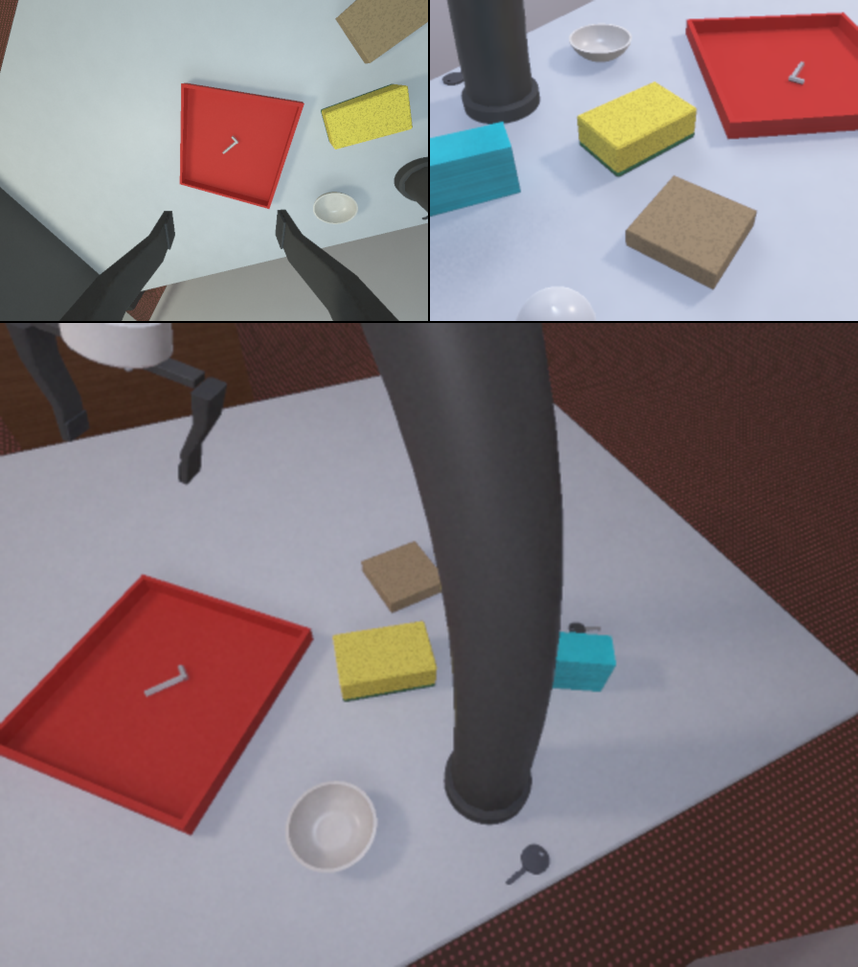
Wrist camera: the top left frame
Question: So how far is the tray at (253, 148) from the point at (200, 262), in inches? Number only.
Answer: 19.4

Question: distance camera the hex key at (231, 145)
Report lengths in inches. Number only.
Answer: 16.1

Question: Judging from the image, how far is the sponge at (367, 116) from the box at (387, 14), in inches? Number only.
Answer: 5.4

